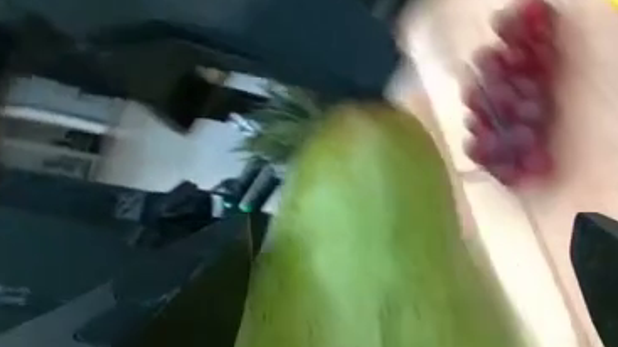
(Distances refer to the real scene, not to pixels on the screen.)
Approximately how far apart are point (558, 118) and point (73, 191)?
62.2cm

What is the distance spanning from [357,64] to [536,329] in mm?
280

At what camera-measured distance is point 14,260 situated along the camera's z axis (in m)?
1.937

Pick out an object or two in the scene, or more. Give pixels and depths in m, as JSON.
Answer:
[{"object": "pear", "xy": [381, 290], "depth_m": 0.102}]

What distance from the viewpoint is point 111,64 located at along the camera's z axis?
0.145 meters

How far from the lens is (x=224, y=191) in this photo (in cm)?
82.9

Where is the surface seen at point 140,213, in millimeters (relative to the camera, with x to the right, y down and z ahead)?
(-225, 52, 759)

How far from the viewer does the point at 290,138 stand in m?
0.535

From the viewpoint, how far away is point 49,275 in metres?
1.956

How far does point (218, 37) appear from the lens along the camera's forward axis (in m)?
0.126

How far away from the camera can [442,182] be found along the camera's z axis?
0.111m

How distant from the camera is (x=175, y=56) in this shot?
0.143 m

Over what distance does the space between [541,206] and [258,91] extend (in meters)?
0.350

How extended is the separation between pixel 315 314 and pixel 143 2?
0.074 meters

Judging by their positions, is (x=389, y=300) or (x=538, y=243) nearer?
(x=389, y=300)

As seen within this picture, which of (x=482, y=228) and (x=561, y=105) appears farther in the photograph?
(x=482, y=228)

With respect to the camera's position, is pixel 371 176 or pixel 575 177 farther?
pixel 575 177

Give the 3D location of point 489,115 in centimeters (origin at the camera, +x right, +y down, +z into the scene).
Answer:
(11.9, -3.8, 34.9)
